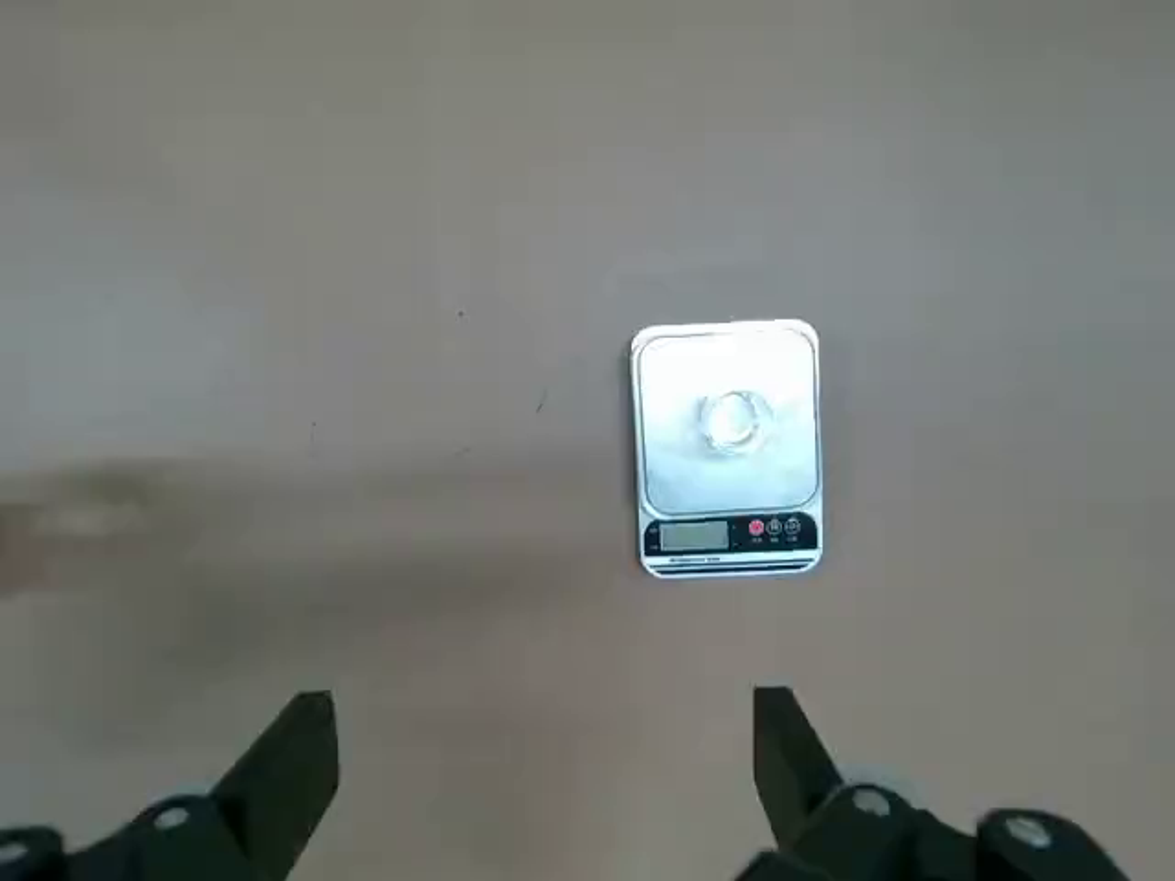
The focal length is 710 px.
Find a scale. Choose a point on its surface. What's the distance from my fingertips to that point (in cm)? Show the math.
Where the fingertips would meet: pixel (550, 692), depth ≈ 15.6 cm
Scale: pixel (724, 393), depth ≈ 54.9 cm
Ahead = object depth - fingertip depth = 54.9 - 15.6 = 39.3 cm
Right of the fingertips ≈ 11.2 cm
Down from the fingertips ≈ -9.3 cm
Distance = √(ahead² + right² + down²) = √(39.3² + 11.2² + (-9.3)²) = 41.9 cm
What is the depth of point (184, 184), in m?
0.583
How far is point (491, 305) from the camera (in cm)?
58.2
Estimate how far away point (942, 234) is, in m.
0.560
